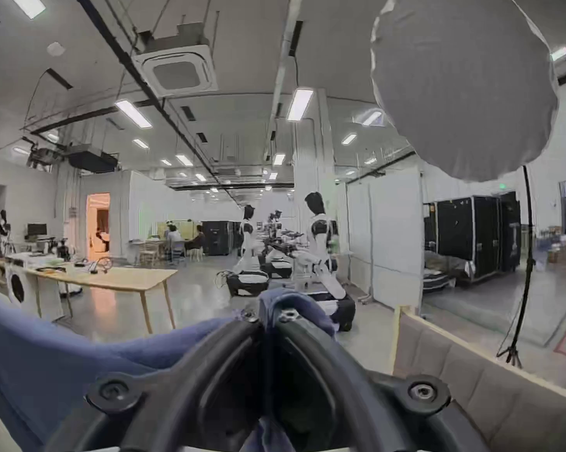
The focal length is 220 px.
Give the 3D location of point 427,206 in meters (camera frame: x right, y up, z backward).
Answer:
(2.894, 0.347, -3.787)

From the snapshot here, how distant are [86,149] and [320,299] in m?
6.83

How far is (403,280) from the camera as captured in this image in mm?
2370

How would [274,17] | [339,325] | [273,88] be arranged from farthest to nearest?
[273,88]
[274,17]
[339,325]

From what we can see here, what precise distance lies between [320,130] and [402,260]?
15.024 ft

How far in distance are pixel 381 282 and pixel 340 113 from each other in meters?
5.95

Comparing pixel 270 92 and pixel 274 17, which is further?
pixel 270 92

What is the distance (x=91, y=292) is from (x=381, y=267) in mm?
5056

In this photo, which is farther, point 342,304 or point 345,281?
point 345,281

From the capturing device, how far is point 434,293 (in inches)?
114.40

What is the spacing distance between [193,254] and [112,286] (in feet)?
20.52

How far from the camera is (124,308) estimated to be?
2.70 m

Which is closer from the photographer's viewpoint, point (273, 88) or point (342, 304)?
point (342, 304)

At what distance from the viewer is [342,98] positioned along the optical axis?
596.1 cm

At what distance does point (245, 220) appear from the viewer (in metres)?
3.71

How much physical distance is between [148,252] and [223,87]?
17.647ft

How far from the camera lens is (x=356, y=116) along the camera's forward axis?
22.147ft

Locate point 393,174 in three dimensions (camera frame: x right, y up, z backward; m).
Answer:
(1.375, 0.613, -2.466)

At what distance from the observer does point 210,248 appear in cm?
808.3

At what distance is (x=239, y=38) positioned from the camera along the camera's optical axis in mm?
3492

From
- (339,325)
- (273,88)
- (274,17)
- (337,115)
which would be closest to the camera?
(339,325)

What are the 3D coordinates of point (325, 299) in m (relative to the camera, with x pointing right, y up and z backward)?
(0.484, -0.826, -2.366)

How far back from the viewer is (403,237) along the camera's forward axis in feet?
7.76
